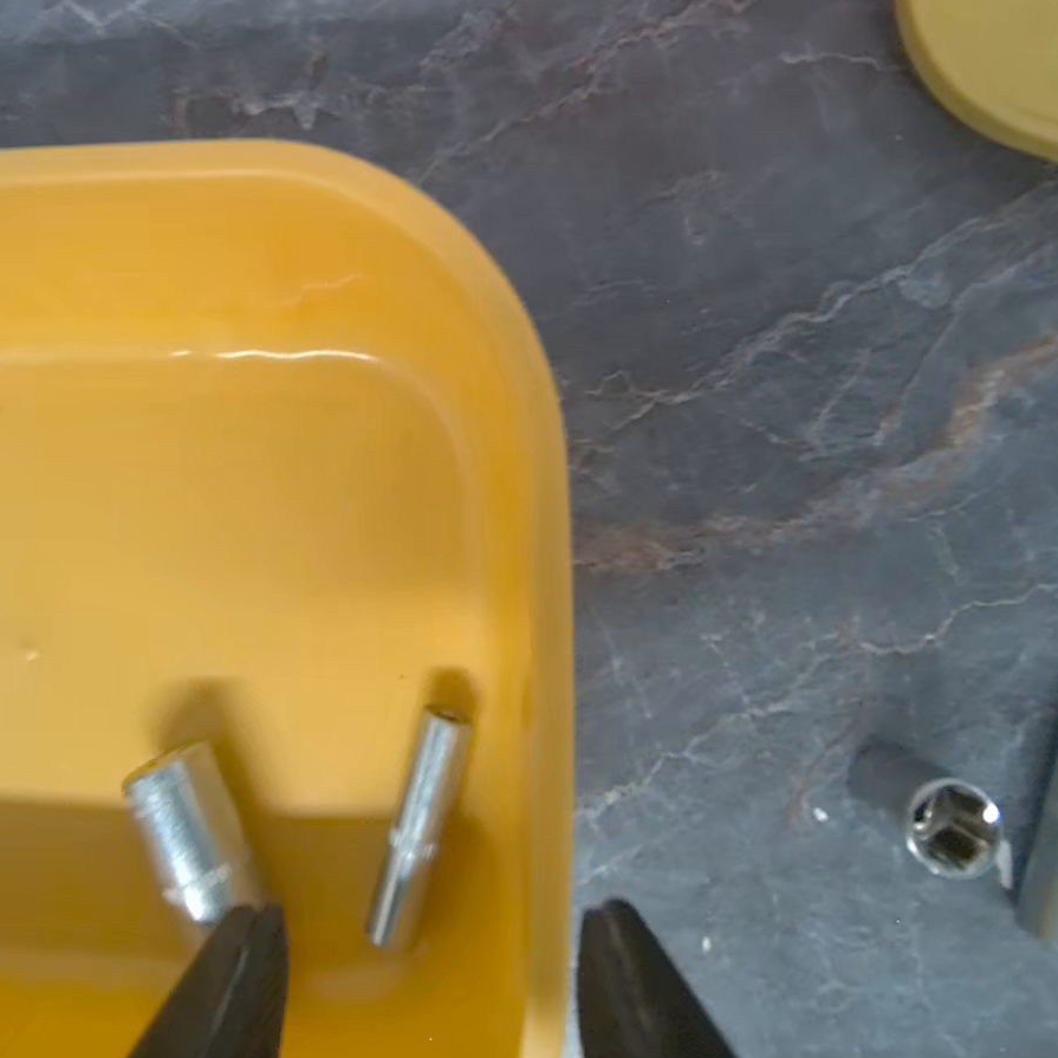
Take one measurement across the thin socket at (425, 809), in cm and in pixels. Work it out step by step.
Real span ≈ 4.9 cm
Opposite edges: (386, 951), (452, 713)
Span in pixels = √((452 − 386)² + (951 − 713)²) = 247 px
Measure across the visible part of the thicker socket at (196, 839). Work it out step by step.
Real span ≈ 1.9 cm
Opposite edges: (150, 858), (239, 822)
Span in pixels = √((239 − 150)² + (858 − 822)²) = 96 px
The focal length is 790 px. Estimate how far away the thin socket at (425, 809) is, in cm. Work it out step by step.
Depth = focal length × real span ÷ span in pixels = 790 × 4.9 ÷ 247 = 15.7 cm
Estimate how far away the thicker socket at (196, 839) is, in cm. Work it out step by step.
Depth = focal length × real span ÷ span in pixels = 790 × 1.9 ÷ 96 = 15.6 cm
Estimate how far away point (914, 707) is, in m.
0.168
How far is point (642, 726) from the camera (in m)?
0.174
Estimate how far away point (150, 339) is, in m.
0.185
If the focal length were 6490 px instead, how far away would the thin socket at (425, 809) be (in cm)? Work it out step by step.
Depth = focal length × real span ÷ span in pixels = 6490 × 4.9 ÷ 247 = 128.7 cm
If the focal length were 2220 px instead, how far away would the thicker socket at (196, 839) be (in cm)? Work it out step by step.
Depth = focal length × real span ÷ span in pixels = 2220 × 1.9 ÷ 96 = 43.9 cm
